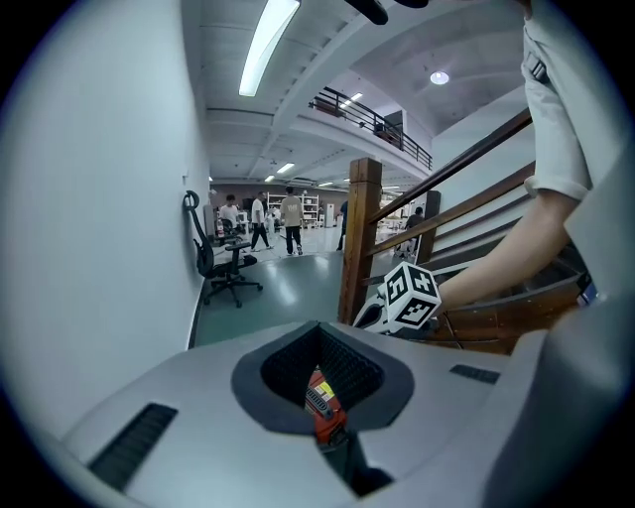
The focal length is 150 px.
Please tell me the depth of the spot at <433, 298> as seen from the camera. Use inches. 7.4
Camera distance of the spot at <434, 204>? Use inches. 62.7
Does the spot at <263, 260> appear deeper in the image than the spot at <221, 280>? yes
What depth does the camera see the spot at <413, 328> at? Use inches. 8.6
